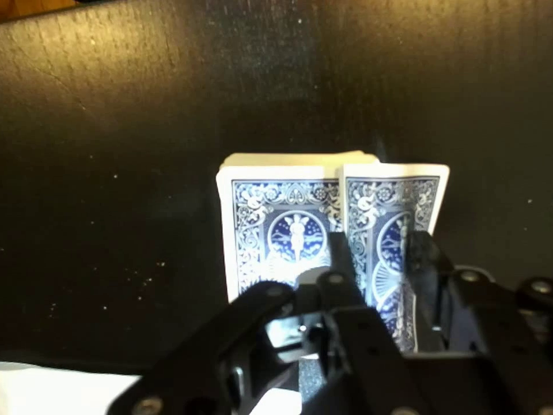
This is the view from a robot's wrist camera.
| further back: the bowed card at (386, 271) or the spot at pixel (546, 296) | The bowed card at (386, 271) |
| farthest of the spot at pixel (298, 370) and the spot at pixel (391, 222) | The spot at pixel (298, 370) |
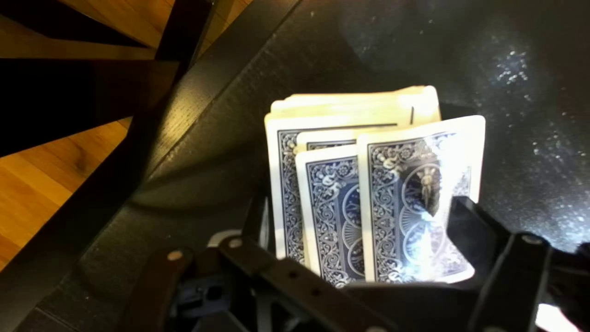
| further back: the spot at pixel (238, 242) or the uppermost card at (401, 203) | The uppermost card at (401, 203) |
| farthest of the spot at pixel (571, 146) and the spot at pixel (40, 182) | The spot at pixel (40, 182) |
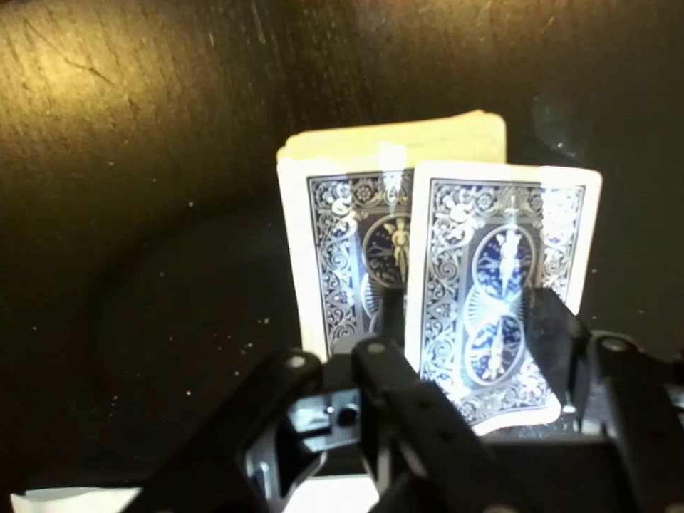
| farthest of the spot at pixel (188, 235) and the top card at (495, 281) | The spot at pixel (188, 235) |
